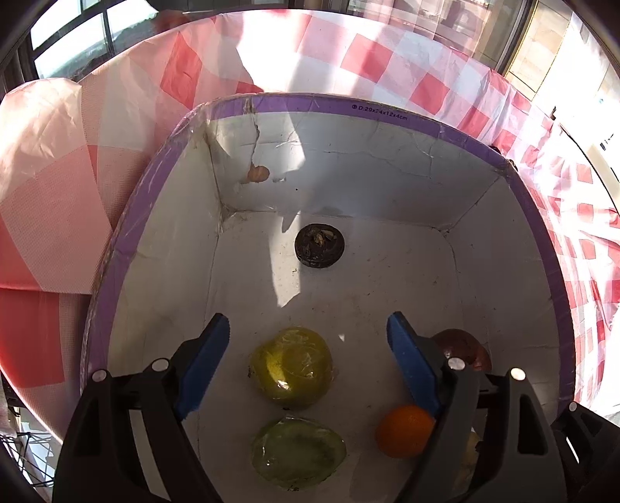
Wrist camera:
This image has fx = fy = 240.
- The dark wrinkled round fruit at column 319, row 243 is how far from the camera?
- The camera is 7.2 in from the dark wrinkled round fruit at column 319, row 243.
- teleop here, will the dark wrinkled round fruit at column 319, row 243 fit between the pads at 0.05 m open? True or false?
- True
